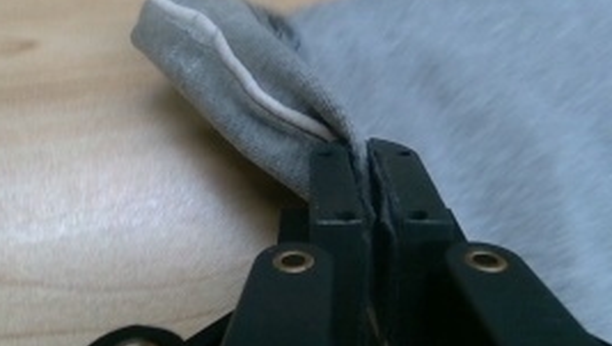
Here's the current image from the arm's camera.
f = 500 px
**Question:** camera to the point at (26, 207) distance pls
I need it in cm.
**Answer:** 12.0 cm

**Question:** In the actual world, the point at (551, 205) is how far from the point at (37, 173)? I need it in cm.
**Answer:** 13.6 cm

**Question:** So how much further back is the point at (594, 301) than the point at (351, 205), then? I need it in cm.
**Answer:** 3.8 cm

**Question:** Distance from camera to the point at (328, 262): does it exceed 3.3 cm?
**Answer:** Yes

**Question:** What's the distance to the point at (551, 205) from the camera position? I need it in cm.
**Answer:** 13.7 cm

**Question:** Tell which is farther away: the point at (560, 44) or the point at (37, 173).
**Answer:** The point at (560, 44)

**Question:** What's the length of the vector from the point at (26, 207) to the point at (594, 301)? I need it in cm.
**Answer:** 14.0 cm

